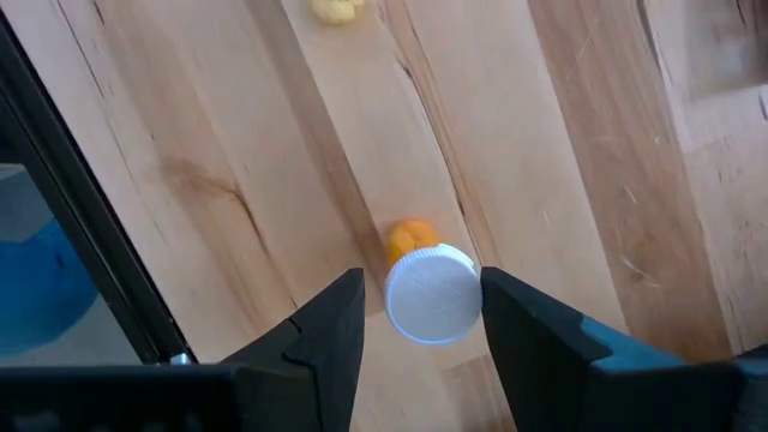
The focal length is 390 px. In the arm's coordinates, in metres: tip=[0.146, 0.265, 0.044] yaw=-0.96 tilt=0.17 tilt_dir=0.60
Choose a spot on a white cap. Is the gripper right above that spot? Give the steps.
White cap: at (433, 281)
Going straight down, the gripper lands at: (429, 281)
Offset right in the picture ~ 0.001 m
Offset up in the picture ~ 0.003 m
Picture right, in the arm's axes = (cos(yaw), sin(yaw)) = (cos(-0.96), sin(-0.96)) = (0.574, -0.819)
Picture up, in the arm's axes = (-sin(yaw), cos(yaw)) = (0.819, 0.574)
Move = offset right * picture right + offset up * picture up = 0.001 * (0.574, -0.819) + 0.003 * (0.819, 0.574) = (0.003, 0.001) m
Target = tip + move = (0.146, 0.265) + (0.003, 0.001) = (0.149, 0.266) m
Distance to move = sqrt(0.003**2 + 0.001**2) = 0.003 m
Lined up (within 0.02 m)? 0.003 < 0.02, so yes
